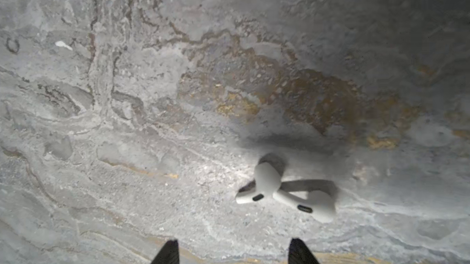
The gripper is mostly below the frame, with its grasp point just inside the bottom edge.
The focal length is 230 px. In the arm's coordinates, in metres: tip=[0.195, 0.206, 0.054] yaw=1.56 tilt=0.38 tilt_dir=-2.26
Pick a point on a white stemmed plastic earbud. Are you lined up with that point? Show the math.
White stemmed plastic earbud: pixel (267, 176)
Where the gripper would land: (258, 199)
Gap right in the image: about 0.005 m
Gap up in the image: about 0.014 m
Image right, in the arm's axes = (cos(yaw), sin(yaw)) = (cos(1.56), sin(1.56)) = (0.011, 1.000)
Image up, in the arm's axes = (-sin(yaw), cos(yaw)) = (-1.000, 0.011)
Move = gap right * image right + gap up * image up = 0.005 * (0.011, 1.000) + 0.014 * (-1.000, 0.011) = (-0.014, 0.005) m
Goal = tip + move = (0.195, 0.206) + (-0.014, 0.005) = (0.181, 0.211) m
Distance to move = sqrt((-0.014)^2 + 0.005^2) = 0.015 m
Lined up (within 0.02 m)? 0.015 < 0.02, so yes
